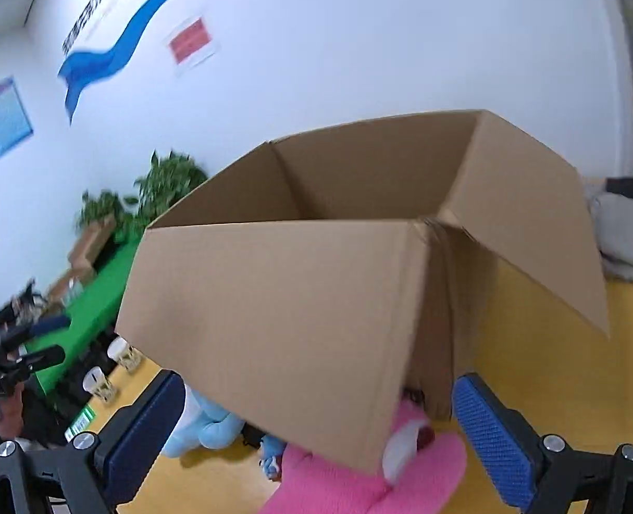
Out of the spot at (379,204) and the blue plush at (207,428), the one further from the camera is the spot at (379,204).
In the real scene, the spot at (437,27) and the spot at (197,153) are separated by 109 centimeters, point to point.
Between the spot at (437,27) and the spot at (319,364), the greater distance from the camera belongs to the spot at (437,27).
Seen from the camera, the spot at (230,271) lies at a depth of 28 centimeters.
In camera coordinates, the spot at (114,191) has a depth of 188 centimeters.
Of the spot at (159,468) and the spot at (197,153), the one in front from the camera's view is the spot at (159,468).
